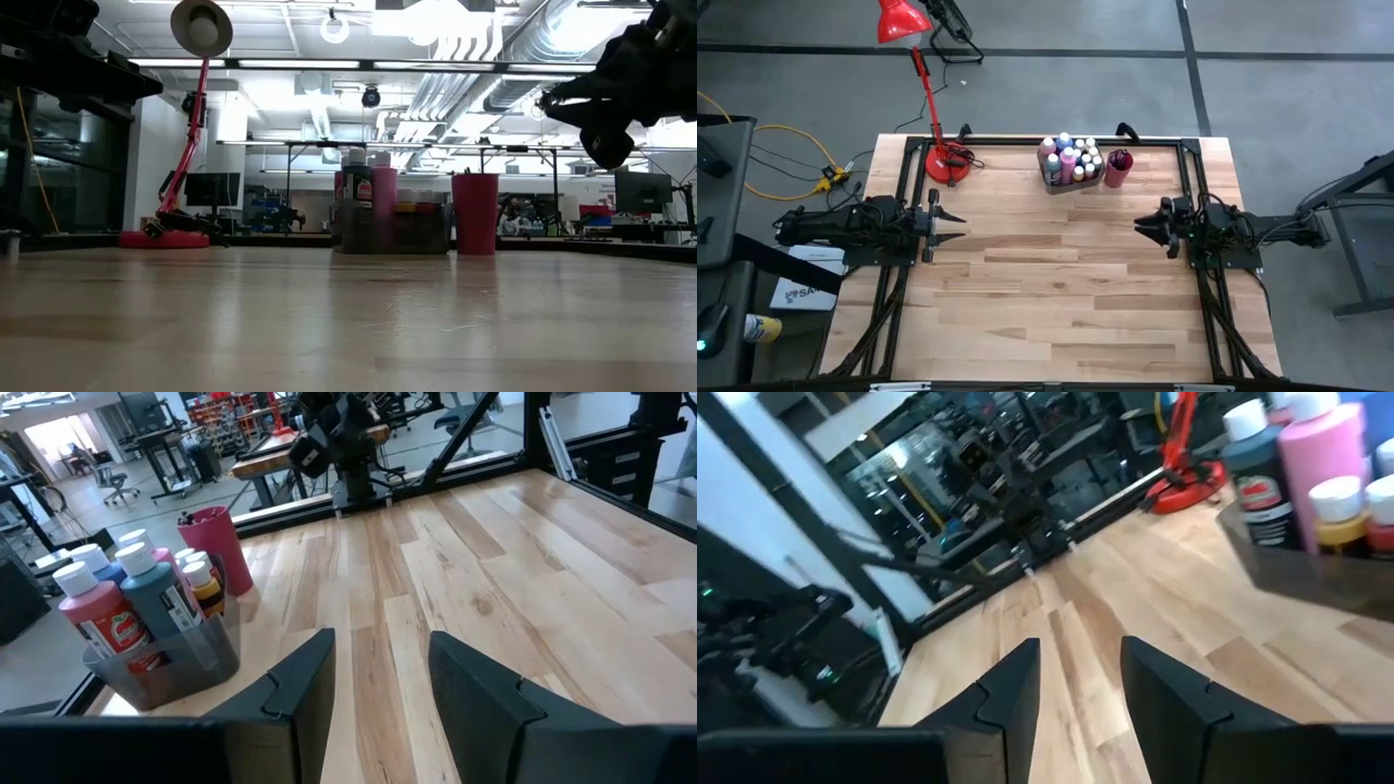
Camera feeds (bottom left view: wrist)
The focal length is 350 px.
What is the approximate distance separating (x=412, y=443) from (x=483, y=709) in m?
4.40

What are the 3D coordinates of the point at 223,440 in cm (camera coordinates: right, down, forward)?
(-179.9, -214.1, 496.9)

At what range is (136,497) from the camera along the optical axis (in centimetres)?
522.5

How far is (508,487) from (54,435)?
589.3 centimetres

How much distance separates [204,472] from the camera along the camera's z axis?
5.11m

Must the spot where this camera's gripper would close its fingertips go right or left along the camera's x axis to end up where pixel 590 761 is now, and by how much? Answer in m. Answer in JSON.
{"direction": "right", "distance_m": 0.020}

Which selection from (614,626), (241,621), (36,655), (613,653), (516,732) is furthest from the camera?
(36,655)

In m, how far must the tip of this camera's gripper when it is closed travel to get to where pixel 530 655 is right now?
0.27

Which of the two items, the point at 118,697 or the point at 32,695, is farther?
the point at 32,695

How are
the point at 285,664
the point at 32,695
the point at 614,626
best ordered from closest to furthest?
the point at 285,664, the point at 614,626, the point at 32,695

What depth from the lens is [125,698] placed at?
37.7 cm

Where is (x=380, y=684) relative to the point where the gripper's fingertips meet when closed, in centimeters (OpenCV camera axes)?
(1.9, 7.0, 23.0)

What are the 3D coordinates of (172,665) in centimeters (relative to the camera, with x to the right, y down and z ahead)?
(-18.4, 7.7, 36.3)

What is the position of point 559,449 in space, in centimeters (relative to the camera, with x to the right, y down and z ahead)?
(38.3, -25.9, 64.1)

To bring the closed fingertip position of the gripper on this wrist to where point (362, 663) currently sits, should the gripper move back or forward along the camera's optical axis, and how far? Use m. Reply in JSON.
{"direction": "forward", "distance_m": 0.260}

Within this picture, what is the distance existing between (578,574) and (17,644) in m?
3.57

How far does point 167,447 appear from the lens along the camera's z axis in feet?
15.58

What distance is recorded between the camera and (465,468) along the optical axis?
0.76 metres

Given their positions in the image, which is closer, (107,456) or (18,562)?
(18,562)

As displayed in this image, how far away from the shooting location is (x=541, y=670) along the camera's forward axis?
30.8 cm

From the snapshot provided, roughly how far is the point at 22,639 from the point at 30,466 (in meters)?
2.42

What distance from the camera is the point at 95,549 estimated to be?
362 mm

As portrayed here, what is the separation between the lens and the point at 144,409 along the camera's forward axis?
4507 millimetres

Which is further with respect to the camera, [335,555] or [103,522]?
[103,522]

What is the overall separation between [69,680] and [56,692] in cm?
9.3

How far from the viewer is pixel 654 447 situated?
69.7 cm

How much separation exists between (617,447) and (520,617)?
22.80 inches
